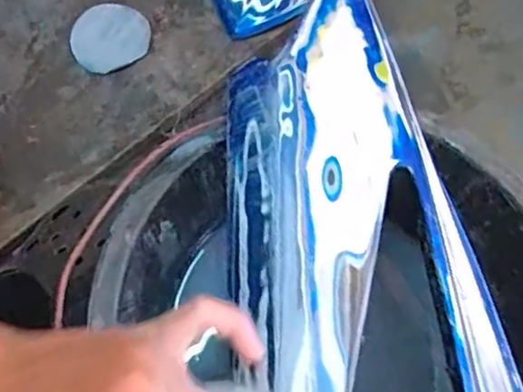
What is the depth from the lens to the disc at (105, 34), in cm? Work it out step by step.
Opposite edges: (69, 38), (151, 38)
Actual span across the view ≈ 9.8 cm
Span in pixels = 151 - 69 = 82 px
Focal length ≈ 630 px
Distance = focal length · actual span / span in pixels = 630 · 9.8 / 82 = 75.3 cm
